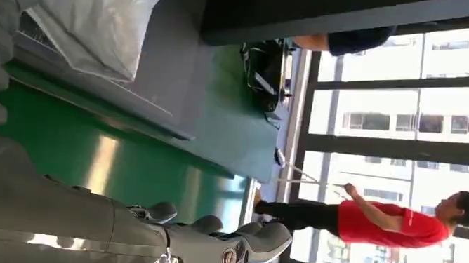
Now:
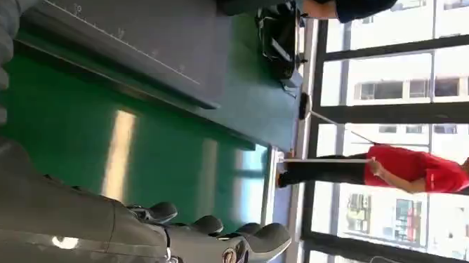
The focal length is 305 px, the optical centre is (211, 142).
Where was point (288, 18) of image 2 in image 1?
[276, 51]
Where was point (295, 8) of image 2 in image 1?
[283, 42]
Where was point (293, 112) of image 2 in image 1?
[276, 143]
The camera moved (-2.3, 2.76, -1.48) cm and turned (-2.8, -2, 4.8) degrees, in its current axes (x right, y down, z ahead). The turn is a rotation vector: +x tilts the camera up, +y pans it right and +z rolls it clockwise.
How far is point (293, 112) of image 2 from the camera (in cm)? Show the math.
In image 1: (276, 143)
Lens distortion: small
Corrected for the turn = (276, 143) rotated by (2.8, 2, -4.8) degrees = (287, 122)
Parallax in y = 122 - 112 = 10 px
Pixels from centre = 122 - 142 = -20 px
Depth = (focal length * move down - pixels from centre * move ahead) / parallax = (305 * 2.76 - (-20) * (-1.48)) / 10 = (841.8 - 29.6) / 10 = 812.2 / 10 = 81.2 cm
